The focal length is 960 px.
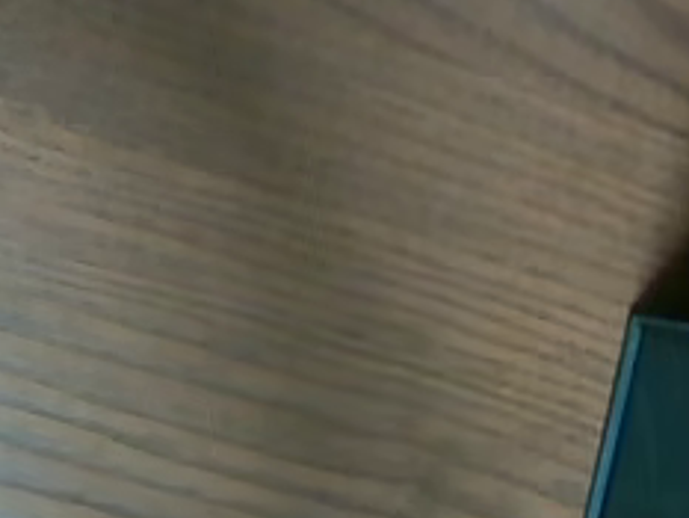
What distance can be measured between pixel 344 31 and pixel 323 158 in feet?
0.117

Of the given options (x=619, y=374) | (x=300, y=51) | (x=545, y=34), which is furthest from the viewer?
(x=619, y=374)

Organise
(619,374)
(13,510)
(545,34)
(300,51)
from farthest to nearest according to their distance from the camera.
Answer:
1. (619,374)
2. (545,34)
3. (300,51)
4. (13,510)

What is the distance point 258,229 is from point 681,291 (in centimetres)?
14.3

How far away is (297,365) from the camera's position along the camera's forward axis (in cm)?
27.6

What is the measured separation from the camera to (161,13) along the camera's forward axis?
24.9 centimetres

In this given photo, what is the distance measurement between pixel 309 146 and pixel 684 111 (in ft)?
0.413

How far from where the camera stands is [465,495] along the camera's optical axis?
0.304 m

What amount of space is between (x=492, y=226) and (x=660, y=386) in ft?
0.227

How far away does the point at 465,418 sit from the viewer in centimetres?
30.2

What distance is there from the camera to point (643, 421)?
31.7 cm

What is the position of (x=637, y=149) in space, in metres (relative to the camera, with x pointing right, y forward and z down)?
(0.086, 0.319, -0.034)

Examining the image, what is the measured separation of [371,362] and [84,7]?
0.421 ft

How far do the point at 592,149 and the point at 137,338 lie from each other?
0.493 feet

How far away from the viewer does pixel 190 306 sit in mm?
260

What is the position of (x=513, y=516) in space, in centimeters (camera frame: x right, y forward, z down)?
(4.8, 31.3, 7.8)

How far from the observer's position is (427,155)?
28.8 centimetres

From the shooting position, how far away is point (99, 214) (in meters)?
0.246

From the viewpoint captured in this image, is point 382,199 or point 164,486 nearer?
point 164,486

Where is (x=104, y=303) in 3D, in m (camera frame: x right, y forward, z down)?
(-0.063, 0.249, 0.012)

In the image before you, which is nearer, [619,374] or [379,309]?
[379,309]

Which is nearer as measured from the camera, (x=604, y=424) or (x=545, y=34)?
(x=545, y=34)

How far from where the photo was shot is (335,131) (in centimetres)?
27.4
